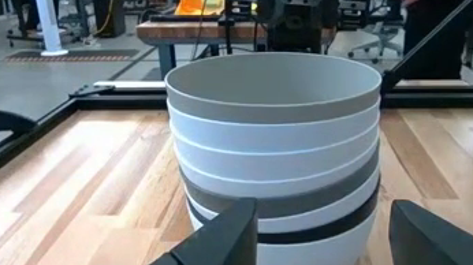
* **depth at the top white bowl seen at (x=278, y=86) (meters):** 0.395
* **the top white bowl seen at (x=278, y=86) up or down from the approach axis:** down
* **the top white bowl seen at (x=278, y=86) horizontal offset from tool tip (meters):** left by 0.023
